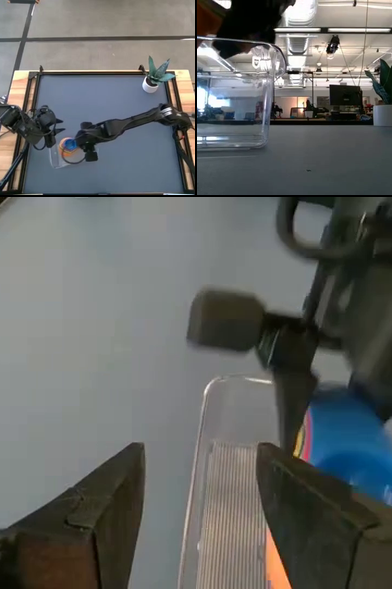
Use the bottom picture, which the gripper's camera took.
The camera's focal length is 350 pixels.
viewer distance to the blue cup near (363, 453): 19.0 cm
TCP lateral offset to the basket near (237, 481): 6.1 cm right
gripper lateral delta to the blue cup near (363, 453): 9.4 cm right
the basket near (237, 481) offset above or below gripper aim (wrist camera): 15.5 cm down
